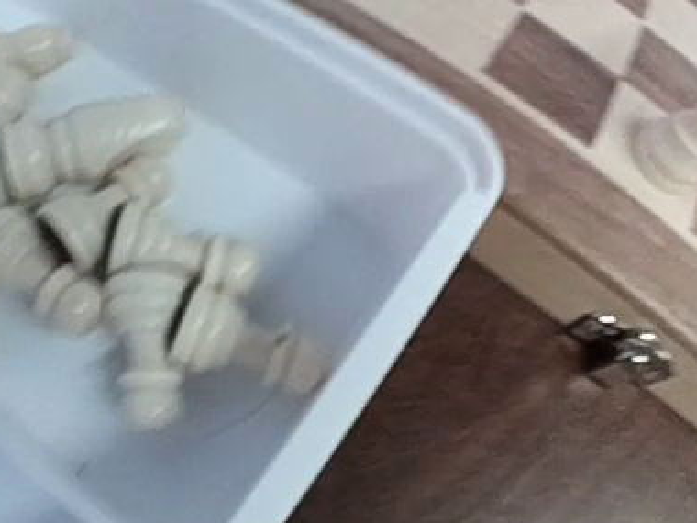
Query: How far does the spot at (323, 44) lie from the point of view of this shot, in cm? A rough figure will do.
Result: 10
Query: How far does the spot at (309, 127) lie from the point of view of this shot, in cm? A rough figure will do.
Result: 11
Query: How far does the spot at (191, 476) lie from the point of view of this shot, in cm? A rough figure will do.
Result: 10
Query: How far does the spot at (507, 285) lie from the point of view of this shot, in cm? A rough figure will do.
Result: 14
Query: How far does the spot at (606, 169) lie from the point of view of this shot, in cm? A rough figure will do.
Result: 13
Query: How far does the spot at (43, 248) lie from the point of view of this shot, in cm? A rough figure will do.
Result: 10
